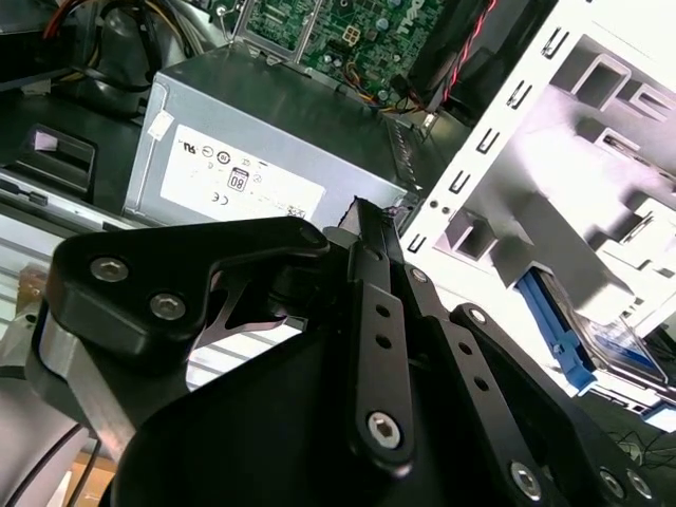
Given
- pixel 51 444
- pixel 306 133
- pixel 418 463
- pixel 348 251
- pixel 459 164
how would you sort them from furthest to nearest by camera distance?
pixel 51 444 → pixel 306 133 → pixel 459 164 → pixel 348 251 → pixel 418 463

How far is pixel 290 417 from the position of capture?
68mm

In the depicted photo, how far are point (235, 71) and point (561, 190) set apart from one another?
0.295 meters

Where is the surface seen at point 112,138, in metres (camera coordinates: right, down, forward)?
(-0.174, -0.087, 0.322)

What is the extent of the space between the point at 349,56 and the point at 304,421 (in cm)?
29.6

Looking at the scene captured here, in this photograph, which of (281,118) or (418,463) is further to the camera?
(281,118)

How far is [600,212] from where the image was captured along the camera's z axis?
1.249ft

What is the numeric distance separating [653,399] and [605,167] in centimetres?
19.0

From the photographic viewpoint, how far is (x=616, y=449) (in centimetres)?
8.4

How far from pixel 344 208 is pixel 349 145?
3.8cm

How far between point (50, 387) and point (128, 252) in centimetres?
3.1

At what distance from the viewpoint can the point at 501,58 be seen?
17.8 centimetres

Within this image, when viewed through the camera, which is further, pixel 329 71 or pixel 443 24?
pixel 329 71

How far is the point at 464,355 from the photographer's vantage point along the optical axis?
9.0 centimetres

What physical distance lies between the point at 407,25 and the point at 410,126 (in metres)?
0.073

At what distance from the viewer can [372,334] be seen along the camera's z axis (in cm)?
8.3

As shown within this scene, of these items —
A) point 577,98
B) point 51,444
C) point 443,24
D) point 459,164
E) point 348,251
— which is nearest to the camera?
point 348,251

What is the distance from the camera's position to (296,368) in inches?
3.08

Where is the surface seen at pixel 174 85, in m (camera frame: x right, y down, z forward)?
(-0.074, -0.076, 0.190)

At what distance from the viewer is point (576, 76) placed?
0.962 ft

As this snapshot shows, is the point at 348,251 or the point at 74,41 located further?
the point at 74,41

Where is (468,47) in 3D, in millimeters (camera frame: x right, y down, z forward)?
(54, -83, 169)

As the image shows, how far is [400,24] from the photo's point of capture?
0.296 meters
